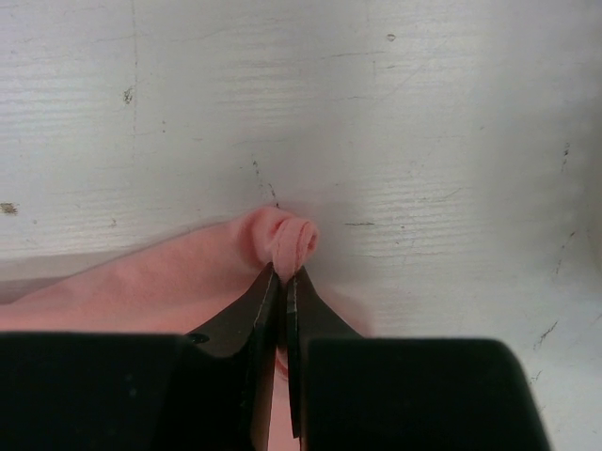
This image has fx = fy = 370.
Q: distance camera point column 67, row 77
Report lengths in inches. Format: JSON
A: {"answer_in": 5.0}
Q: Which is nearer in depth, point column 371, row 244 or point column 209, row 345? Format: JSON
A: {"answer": "point column 209, row 345"}
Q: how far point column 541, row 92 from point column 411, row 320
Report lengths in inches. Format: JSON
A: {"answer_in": 3.9}
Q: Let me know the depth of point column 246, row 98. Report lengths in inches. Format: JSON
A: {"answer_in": 5.0}
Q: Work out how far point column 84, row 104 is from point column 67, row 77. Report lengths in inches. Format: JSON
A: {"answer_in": 0.4}
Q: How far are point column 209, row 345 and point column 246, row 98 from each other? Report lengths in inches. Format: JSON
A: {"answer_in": 3.5}
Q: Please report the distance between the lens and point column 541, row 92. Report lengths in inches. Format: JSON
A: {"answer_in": 4.7}
